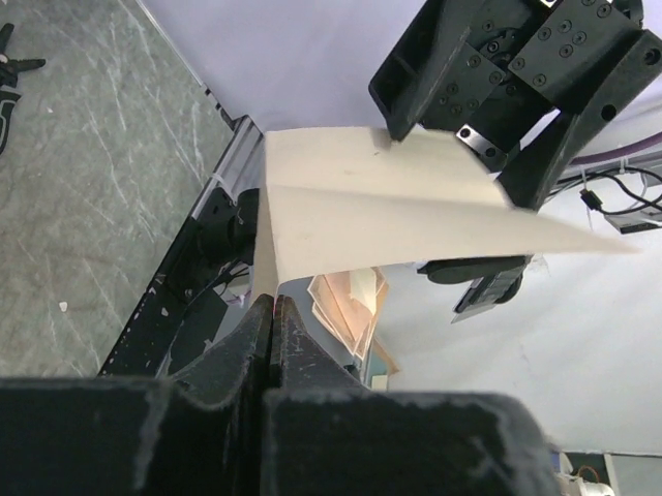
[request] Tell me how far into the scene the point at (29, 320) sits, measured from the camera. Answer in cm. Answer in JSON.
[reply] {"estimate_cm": 40.5}
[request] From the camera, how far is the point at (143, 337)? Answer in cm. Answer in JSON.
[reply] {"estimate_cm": 51.5}
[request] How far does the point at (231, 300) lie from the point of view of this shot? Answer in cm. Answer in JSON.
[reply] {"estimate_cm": 65.8}
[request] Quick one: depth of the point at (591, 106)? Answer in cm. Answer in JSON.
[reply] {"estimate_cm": 23.2}
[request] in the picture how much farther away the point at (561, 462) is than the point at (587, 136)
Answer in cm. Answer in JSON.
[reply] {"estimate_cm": 207.6}
